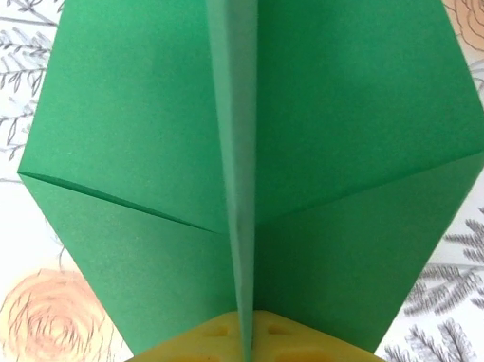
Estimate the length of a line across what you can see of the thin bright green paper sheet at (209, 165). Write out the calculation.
Actual span: about 10.5 cm
Opposite edges: (20, 165), (482, 165)
Apparent span = 482 - 20 = 462 px
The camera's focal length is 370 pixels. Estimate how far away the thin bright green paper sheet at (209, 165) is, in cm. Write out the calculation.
Distance from the camera = focal length * actual span / apparent span = 370 * 10.5 / 462 = 8.4 cm
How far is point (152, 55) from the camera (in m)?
0.08
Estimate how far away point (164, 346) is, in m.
0.07
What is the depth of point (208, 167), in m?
0.08
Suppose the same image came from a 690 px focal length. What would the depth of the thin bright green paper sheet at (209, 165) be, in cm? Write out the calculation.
Distance from the camera = focal length * actual span / apparent span = 690 * 10.5 / 462 = 15.7 cm
